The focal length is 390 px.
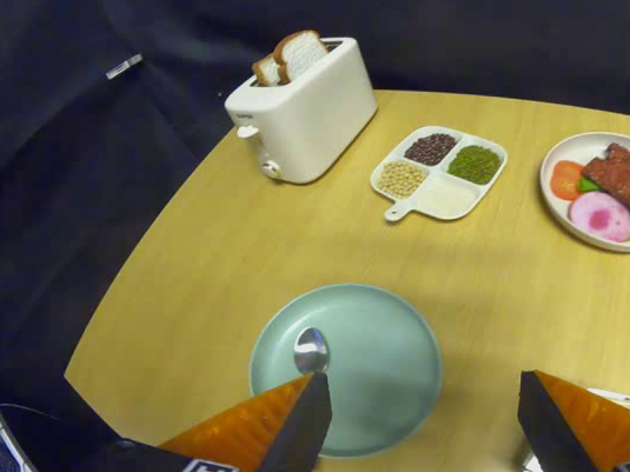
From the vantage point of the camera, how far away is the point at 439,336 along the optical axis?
354mm

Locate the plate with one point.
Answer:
[371, 371]

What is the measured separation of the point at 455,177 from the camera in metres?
0.467

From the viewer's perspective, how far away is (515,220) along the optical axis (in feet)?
1.343

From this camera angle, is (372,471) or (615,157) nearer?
(372,471)

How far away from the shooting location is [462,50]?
1.861ft

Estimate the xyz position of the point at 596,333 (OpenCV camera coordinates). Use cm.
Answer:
(26.0, 11.2, 28.5)

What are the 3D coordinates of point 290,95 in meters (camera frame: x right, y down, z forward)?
(-0.042, -0.206, 0.476)

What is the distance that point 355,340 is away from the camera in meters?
0.380

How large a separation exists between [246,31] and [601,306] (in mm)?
896

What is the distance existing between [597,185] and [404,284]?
0.274m

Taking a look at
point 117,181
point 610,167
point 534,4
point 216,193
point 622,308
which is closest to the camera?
point 622,308

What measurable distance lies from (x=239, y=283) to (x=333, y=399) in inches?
8.46

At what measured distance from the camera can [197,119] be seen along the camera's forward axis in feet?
3.521

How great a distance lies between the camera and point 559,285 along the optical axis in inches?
13.15

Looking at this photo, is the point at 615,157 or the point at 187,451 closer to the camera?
the point at 187,451

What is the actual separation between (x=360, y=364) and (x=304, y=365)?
59 millimetres

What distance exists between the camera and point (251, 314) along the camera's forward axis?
0.454 m
